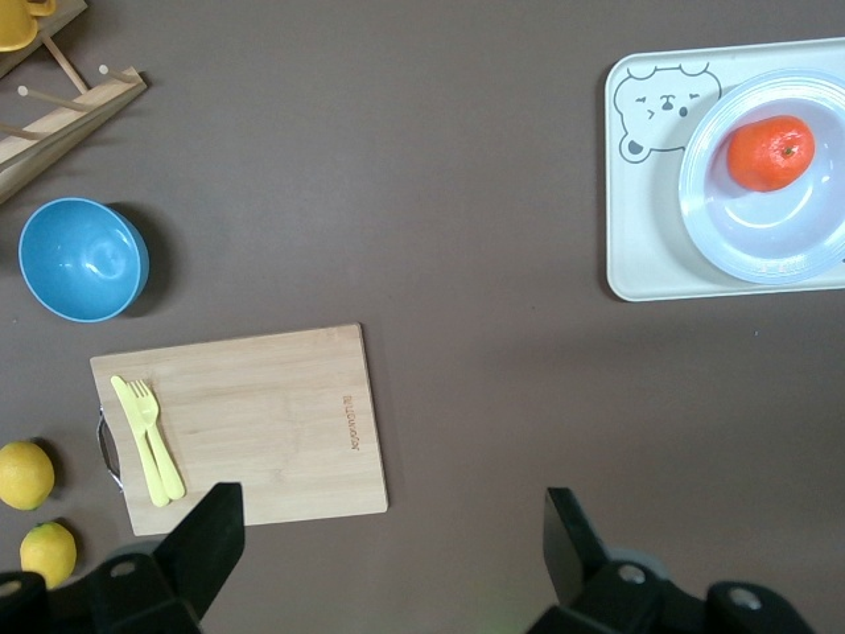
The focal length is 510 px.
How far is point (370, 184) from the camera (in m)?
0.578
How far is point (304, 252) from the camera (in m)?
0.593
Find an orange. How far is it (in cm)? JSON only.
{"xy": [770, 151], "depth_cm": 51.6}
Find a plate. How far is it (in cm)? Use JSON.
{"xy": [782, 237], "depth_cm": 57.5}
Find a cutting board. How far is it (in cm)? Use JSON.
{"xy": [268, 412], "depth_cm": 61.6}
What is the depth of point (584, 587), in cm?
10.8
